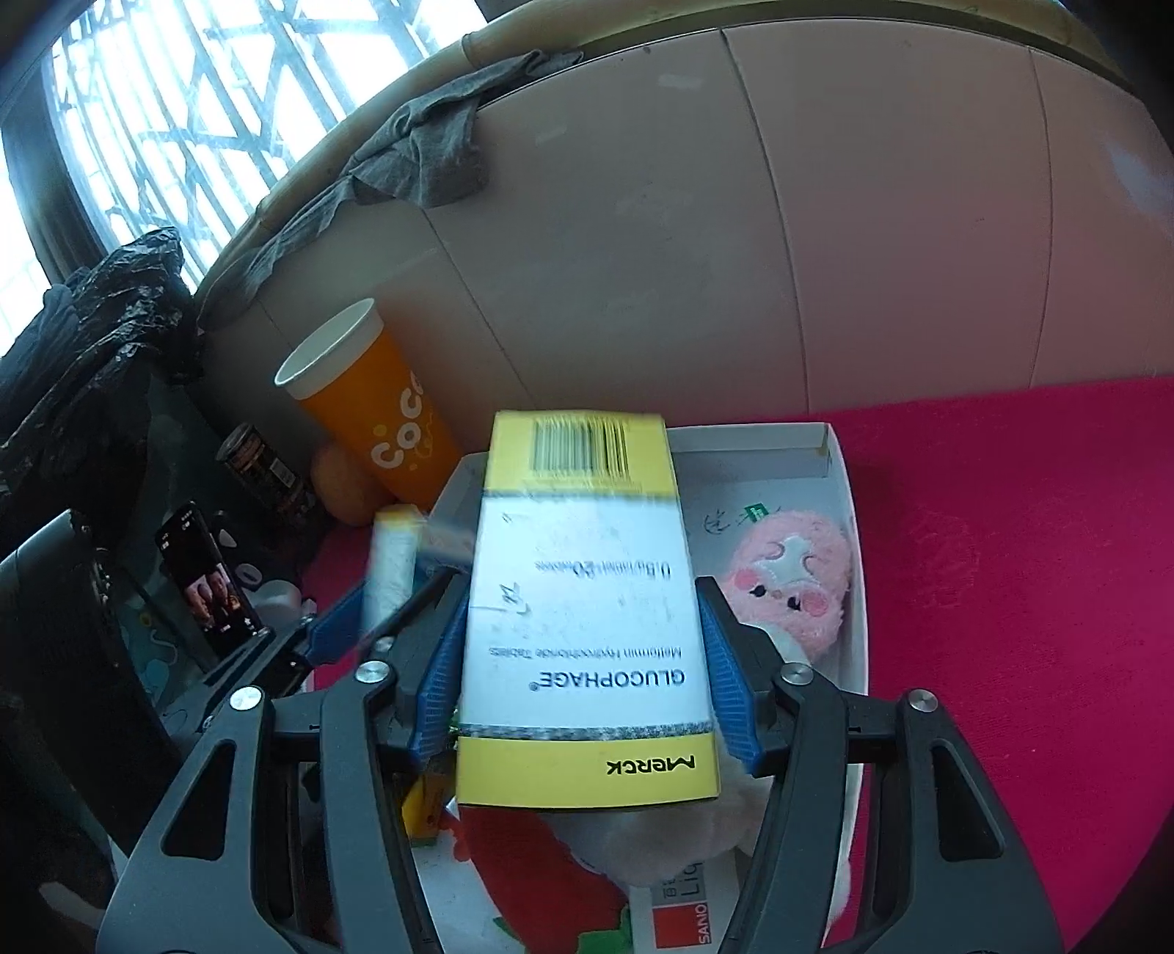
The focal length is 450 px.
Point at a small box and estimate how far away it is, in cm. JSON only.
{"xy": [585, 687], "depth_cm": 8.9}
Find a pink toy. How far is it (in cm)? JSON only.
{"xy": [784, 584], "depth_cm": 17.0}
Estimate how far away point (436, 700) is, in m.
0.076
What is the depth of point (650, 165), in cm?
19.0
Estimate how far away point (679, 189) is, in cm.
19.7
